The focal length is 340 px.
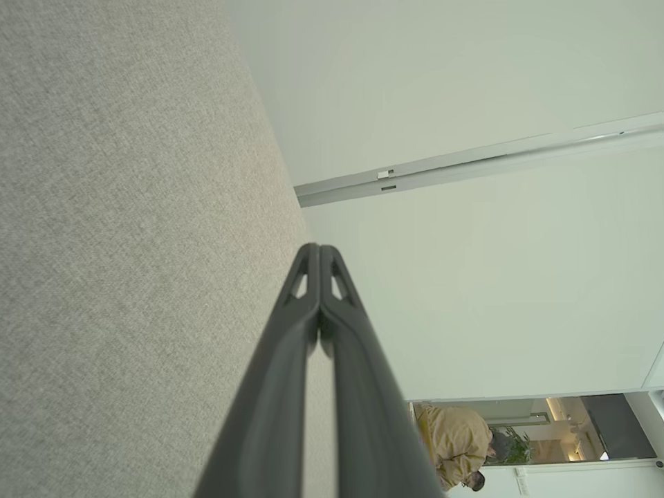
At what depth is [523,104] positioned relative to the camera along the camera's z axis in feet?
2.064

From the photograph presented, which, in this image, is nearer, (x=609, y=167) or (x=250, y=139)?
(x=250, y=139)

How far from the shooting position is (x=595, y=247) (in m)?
0.821

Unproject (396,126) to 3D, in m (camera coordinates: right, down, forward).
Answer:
(0.126, -0.240, 0.669)

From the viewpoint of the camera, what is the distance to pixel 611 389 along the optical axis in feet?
3.856

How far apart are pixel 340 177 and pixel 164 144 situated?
58.7 centimetres

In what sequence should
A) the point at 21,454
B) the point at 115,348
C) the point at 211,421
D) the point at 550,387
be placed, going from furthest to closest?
the point at 550,387 > the point at 211,421 > the point at 115,348 > the point at 21,454

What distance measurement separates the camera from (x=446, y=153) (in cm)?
69.9

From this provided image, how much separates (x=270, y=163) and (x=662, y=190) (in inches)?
33.13

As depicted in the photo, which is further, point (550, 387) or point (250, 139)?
point (550, 387)

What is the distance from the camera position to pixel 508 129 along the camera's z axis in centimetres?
65.9

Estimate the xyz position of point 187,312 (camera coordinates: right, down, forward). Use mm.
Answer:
(-84, 37, 193)

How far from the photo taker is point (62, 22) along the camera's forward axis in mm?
132

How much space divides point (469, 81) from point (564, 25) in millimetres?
161

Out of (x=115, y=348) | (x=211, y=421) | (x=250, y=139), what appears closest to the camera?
(x=115, y=348)

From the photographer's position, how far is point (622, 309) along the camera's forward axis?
0.933 metres

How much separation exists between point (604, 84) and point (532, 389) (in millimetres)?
979

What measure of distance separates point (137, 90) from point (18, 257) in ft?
0.355

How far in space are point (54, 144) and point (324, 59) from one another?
1.822ft

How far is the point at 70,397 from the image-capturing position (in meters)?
0.126

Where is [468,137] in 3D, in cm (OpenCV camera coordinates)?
(26.6, -21.7, 67.6)

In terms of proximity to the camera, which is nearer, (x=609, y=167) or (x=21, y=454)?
(x=21, y=454)

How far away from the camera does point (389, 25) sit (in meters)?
0.553
